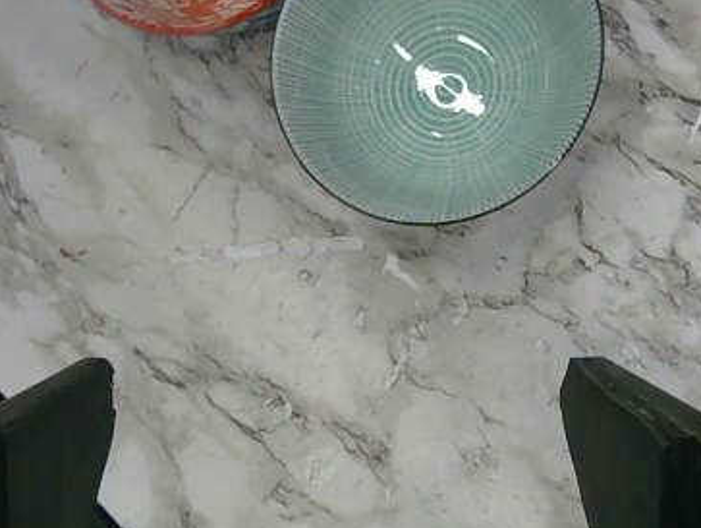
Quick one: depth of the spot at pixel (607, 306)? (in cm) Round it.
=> 29 cm or so.
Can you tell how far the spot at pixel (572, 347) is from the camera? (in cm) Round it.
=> Depth: 30 cm.
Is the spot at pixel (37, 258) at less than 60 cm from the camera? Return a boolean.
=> True
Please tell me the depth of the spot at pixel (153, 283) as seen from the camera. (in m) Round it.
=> Depth: 0.35 m.
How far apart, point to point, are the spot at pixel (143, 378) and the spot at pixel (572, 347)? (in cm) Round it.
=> Straight line: 19 cm.
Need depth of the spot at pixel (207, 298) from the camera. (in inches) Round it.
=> The camera is 13 in from the spot at pixel (207, 298).
